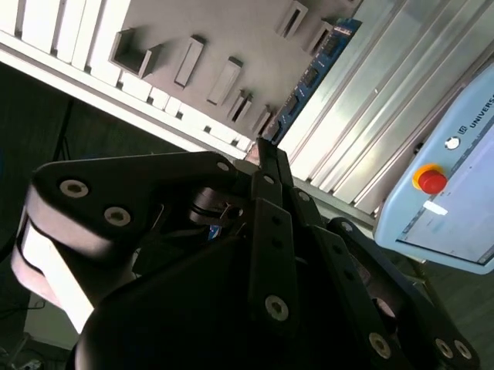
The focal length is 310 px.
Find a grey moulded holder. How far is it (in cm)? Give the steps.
Location: (136, 62)
Endpoints: (113, 41), (155, 63)
Size in pixels = √((155 - 113)² + (63 - 41)²) = 47 px
Real size ≈ 4.7 cm
Depth = focal length · real size / size in pixels = 310 · 4.7 / 47 = 31.0 cm
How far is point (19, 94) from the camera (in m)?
1.203
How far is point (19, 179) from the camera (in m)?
1.401
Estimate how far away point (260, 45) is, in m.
0.340
